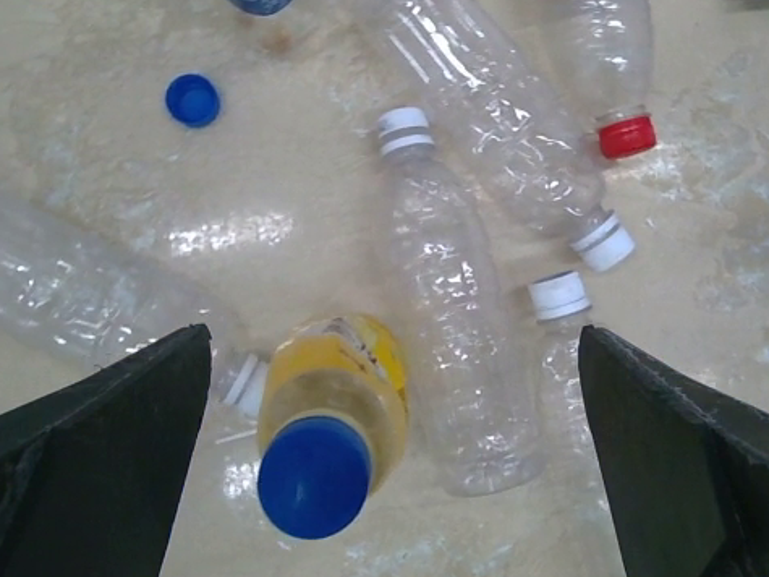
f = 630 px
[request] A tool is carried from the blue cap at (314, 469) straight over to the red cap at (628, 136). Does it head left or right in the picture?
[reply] Right
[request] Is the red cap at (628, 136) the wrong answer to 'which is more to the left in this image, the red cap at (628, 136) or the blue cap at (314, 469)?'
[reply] Yes
